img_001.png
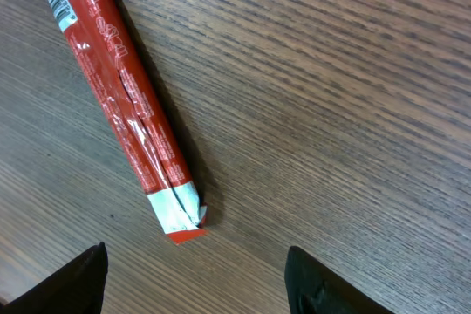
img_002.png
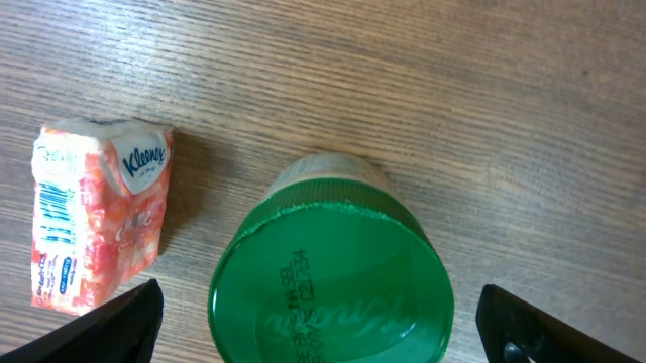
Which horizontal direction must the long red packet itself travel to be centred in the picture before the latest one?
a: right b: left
a
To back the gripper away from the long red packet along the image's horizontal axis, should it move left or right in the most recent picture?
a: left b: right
b
